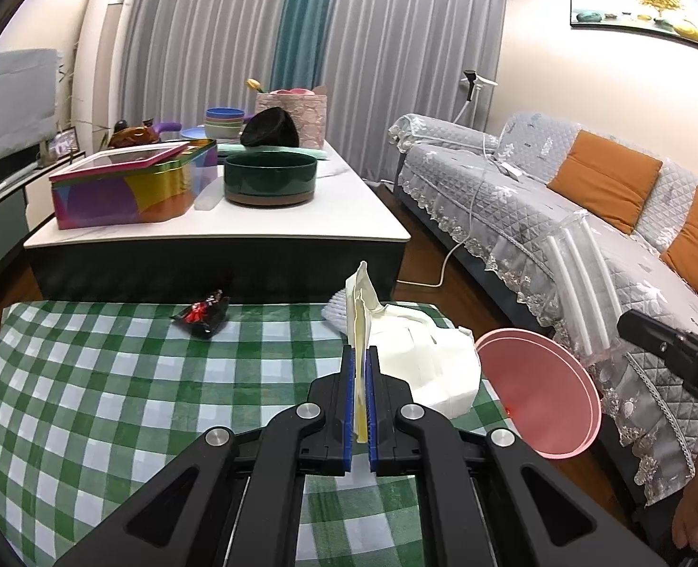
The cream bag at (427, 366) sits 184 mm from the camera.
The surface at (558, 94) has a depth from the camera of 1163 mm.
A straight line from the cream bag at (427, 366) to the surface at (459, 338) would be 33 mm long.
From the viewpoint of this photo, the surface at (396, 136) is 1614 mm away.
